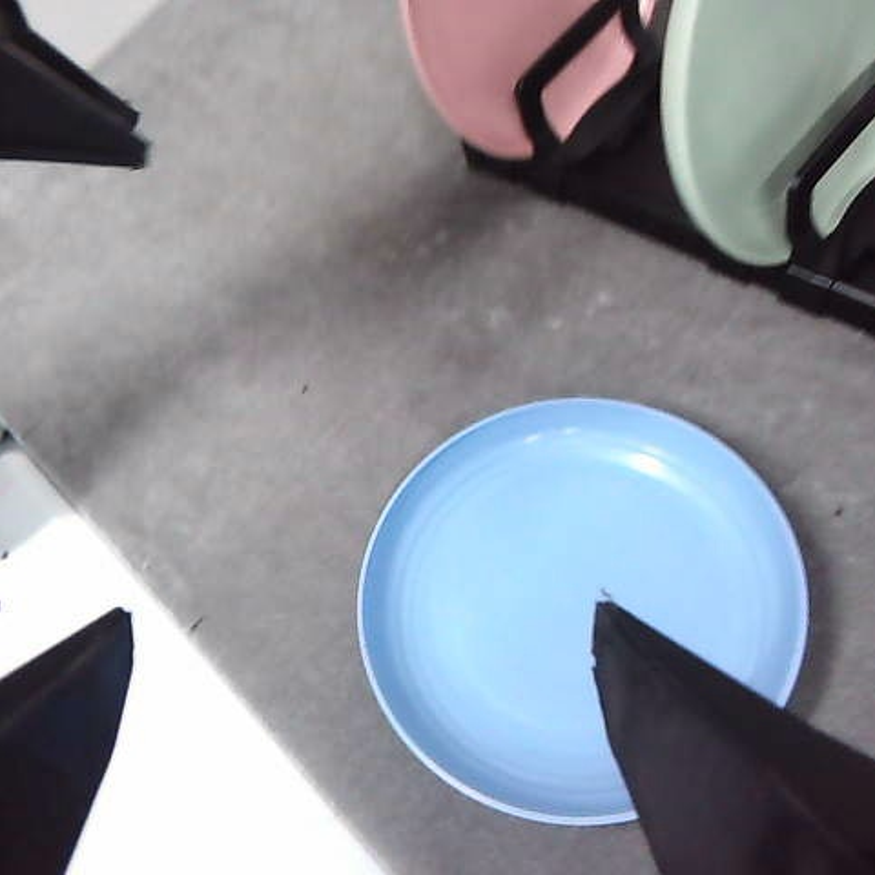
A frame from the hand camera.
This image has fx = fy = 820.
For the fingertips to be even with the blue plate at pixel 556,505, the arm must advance 27.2 cm.
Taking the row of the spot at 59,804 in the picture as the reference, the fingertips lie above it.
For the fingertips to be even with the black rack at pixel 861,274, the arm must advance 31.4 cm.
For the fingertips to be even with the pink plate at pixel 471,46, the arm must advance 43.1 cm.
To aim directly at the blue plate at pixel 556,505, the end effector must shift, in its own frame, down.
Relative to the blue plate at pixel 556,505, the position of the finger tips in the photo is lower.
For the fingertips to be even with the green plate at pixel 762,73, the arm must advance 31.3 cm.
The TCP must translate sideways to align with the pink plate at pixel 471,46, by 6.4 cm right.
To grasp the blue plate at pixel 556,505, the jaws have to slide right.
